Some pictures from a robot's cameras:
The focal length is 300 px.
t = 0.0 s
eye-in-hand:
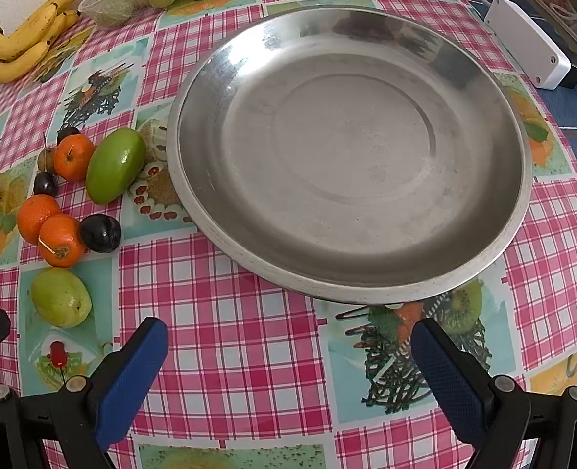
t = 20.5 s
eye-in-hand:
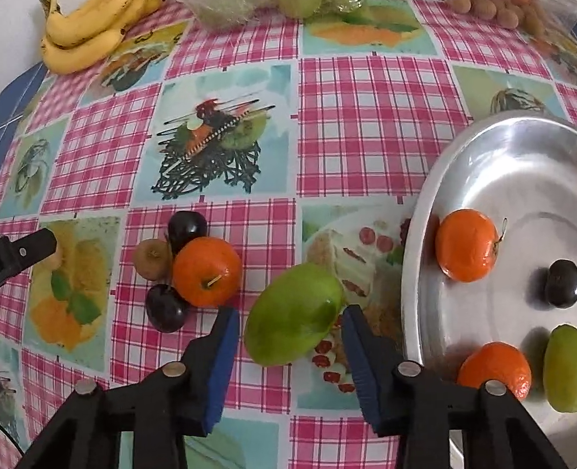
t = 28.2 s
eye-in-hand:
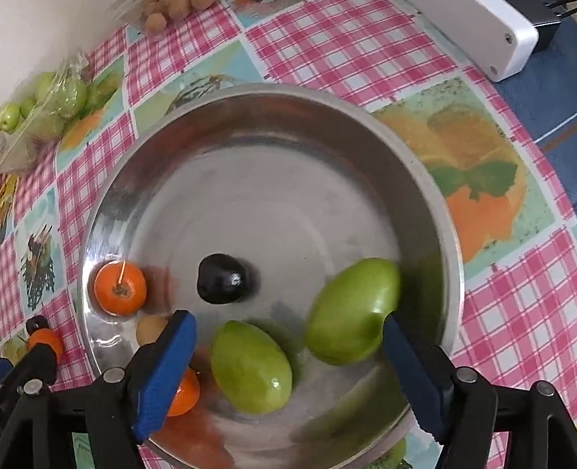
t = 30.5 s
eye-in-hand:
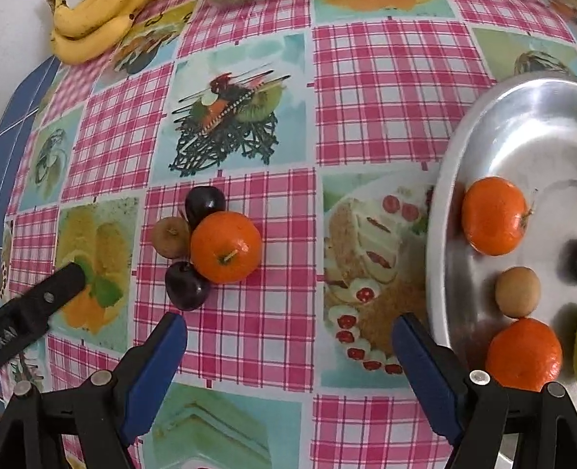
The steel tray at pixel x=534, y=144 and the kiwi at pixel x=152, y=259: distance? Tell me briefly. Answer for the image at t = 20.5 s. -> Best guess: 10.1 inches.
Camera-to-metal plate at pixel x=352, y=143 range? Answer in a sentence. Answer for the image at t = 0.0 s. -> It's about 7.5 inches away.
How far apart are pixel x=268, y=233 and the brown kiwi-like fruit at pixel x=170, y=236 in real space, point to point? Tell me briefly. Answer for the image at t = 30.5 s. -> Estimated: 2.2 inches.
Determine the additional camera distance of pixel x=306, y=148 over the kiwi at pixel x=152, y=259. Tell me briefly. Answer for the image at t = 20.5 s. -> Around 1.2 inches, I think.
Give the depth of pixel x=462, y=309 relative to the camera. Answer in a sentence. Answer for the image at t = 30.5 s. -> It's roughly 4.8 inches from the lens.
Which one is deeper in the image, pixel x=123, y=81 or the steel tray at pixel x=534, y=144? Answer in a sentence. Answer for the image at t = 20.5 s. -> Pixel x=123, y=81 is further away.
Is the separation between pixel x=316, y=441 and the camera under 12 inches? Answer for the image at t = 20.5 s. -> Yep
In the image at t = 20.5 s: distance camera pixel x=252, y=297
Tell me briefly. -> Around 6.6 inches.
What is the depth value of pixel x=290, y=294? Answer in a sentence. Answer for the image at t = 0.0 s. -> It's about 6.4 inches away.
